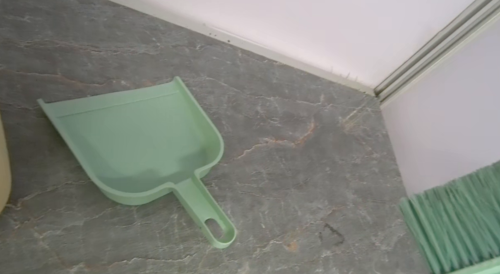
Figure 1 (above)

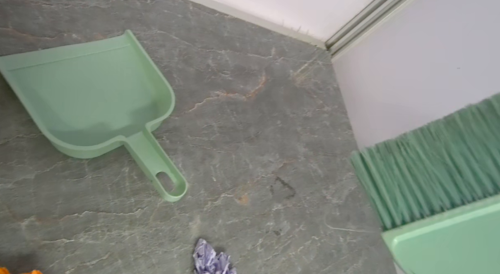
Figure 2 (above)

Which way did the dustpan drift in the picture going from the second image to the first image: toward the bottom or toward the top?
Toward the bottom
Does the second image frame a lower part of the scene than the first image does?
Yes
